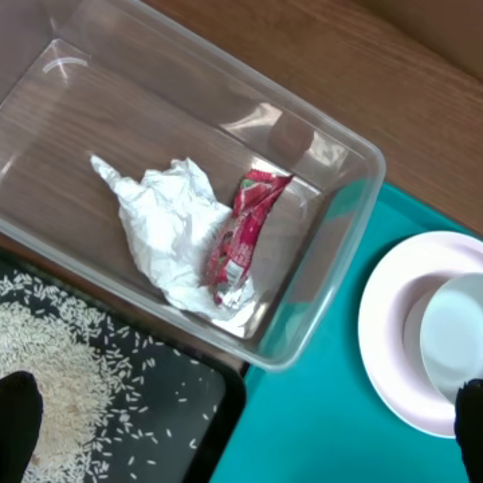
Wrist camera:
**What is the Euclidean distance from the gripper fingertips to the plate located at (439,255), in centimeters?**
37.3 centimeters

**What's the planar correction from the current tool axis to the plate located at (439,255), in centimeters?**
Right 18.1 centimeters, down 12.4 centimeters

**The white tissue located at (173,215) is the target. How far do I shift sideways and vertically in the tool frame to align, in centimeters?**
Left 6.2 centimeters, down 6.0 centimeters

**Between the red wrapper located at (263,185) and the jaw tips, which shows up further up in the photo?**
The red wrapper located at (263,185)

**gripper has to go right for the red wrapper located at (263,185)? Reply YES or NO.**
YES

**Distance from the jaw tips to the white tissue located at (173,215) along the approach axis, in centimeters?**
25.0 centimeters

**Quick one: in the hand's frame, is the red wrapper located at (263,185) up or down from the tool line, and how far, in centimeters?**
Down 5.4 centimeters

